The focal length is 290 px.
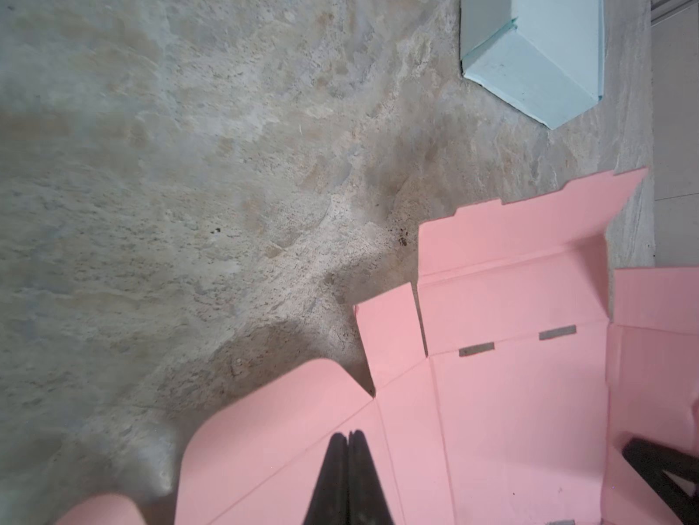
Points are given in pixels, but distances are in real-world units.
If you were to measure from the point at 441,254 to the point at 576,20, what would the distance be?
0.259 m

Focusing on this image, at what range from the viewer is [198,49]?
133mm

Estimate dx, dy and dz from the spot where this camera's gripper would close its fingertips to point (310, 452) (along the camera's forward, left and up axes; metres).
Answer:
(0.040, 0.016, -0.026)

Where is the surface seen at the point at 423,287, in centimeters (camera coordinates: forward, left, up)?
(16.7, -4.2, -1.4)

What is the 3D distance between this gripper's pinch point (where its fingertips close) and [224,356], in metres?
0.071

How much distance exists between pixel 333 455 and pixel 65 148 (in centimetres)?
13.5

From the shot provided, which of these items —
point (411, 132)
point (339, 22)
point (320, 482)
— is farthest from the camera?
point (411, 132)

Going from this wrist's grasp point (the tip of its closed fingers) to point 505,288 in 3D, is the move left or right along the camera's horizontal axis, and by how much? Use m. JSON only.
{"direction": "right", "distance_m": 0.088}

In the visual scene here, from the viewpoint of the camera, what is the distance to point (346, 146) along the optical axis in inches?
6.88

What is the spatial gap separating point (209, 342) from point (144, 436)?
41mm

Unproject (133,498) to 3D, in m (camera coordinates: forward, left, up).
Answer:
(0.111, 0.086, -0.088)

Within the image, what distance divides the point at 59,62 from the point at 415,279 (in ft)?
0.630

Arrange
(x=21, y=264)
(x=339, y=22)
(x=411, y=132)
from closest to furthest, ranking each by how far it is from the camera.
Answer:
(x=21, y=264), (x=339, y=22), (x=411, y=132)

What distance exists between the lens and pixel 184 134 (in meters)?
0.128

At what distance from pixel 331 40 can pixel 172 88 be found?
9.3 centimetres

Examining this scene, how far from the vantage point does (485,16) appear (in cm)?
22.0

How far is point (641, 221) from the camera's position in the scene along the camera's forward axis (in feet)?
1.580

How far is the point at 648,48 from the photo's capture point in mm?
514

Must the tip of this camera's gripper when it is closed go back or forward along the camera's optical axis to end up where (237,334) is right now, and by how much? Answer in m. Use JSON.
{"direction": "forward", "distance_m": 0.045}

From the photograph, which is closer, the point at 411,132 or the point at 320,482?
the point at 320,482

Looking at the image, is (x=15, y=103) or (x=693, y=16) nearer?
(x=15, y=103)

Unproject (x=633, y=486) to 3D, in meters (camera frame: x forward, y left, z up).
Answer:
(0.174, -0.175, -0.128)

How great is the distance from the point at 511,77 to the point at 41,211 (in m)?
0.304

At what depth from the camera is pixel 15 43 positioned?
102 millimetres

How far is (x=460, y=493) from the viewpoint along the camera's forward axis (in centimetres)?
18.8

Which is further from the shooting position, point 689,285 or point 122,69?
point 689,285

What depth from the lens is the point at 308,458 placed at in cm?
13.1
